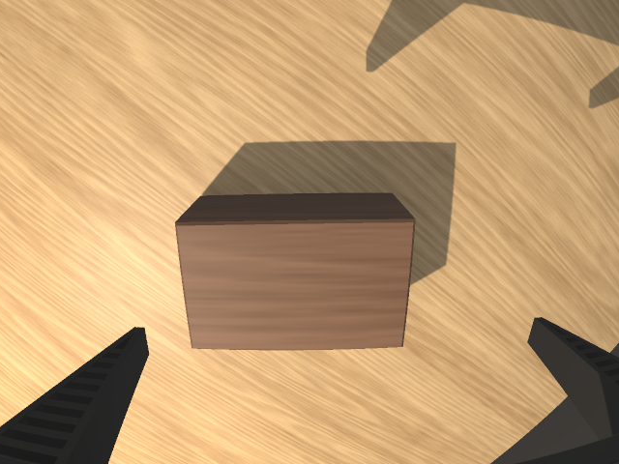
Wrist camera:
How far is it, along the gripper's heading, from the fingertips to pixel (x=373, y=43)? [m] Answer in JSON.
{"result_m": 0.108}
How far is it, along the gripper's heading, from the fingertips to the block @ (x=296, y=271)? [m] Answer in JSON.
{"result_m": 0.065}
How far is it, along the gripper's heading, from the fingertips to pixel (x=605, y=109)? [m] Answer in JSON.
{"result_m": 0.101}
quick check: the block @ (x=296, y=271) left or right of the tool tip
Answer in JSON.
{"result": "left"}
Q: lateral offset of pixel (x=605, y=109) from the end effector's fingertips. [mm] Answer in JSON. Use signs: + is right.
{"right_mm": 160}
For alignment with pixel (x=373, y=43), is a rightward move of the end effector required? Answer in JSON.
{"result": true}
